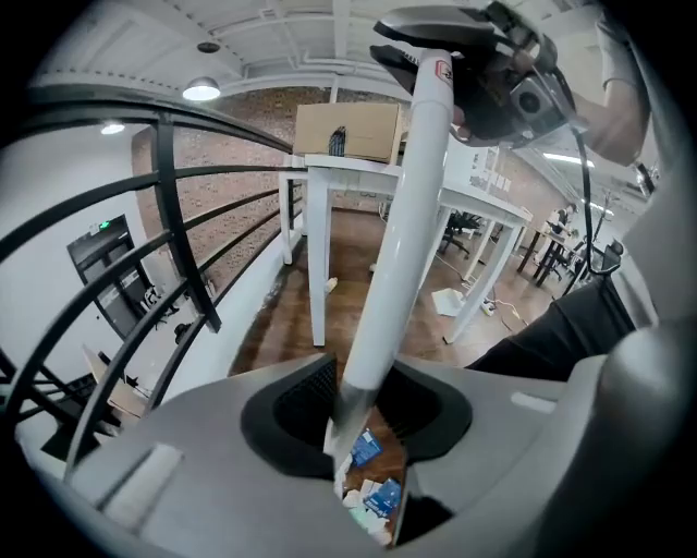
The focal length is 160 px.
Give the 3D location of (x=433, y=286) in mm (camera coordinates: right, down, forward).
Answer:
(731, 108, 1321)

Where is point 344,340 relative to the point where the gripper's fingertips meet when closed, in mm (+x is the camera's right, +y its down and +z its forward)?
(-30, 289, 693)

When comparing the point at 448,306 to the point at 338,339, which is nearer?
the point at 338,339

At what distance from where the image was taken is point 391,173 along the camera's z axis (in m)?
0.347

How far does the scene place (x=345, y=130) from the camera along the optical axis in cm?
30.4

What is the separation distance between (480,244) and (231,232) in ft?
14.493

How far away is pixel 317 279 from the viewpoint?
21.07 inches

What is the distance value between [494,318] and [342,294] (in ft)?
4.008

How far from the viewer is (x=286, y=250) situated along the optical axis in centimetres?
126.7

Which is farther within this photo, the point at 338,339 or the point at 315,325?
the point at 338,339

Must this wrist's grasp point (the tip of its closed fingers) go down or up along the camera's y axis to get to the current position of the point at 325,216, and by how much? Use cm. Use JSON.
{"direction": "up", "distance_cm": 20.8}

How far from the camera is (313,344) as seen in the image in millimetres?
761

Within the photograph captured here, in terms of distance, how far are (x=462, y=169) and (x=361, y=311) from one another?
86.0 centimetres

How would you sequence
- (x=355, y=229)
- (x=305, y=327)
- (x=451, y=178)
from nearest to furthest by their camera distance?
(x=451, y=178), (x=305, y=327), (x=355, y=229)

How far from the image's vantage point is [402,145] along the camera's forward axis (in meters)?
0.502

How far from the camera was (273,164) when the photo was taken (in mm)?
2614

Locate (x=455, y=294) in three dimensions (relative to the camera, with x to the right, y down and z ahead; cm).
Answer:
(82.3, 16.4, 113.4)

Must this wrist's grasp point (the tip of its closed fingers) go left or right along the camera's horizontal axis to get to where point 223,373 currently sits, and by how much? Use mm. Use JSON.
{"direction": "left", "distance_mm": 539}

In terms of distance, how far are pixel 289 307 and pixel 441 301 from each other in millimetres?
1068

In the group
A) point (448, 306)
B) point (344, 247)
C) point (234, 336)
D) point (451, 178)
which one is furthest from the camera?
point (344, 247)

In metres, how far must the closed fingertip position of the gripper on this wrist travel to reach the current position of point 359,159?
0.380

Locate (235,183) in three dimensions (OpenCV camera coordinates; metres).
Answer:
(-2.300, -1.830, 2.703)

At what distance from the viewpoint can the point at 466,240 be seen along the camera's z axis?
108.89 inches

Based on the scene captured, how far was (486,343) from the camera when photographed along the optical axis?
2.706ft

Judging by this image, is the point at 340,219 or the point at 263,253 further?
the point at 340,219

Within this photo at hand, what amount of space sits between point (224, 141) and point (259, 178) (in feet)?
3.682

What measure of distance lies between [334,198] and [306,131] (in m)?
3.068
